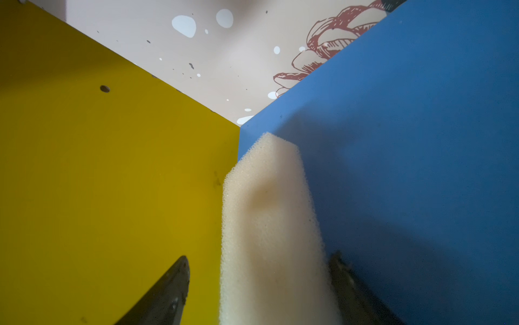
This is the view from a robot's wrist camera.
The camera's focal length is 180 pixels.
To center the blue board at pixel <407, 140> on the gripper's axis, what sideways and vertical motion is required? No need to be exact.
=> 8 centimetres right, 5 centimetres up
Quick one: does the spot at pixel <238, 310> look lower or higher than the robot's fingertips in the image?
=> lower
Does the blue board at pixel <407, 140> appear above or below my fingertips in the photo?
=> above
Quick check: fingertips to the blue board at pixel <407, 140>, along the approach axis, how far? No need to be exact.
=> 2 centimetres
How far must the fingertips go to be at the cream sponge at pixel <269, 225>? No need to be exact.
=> 2 centimetres
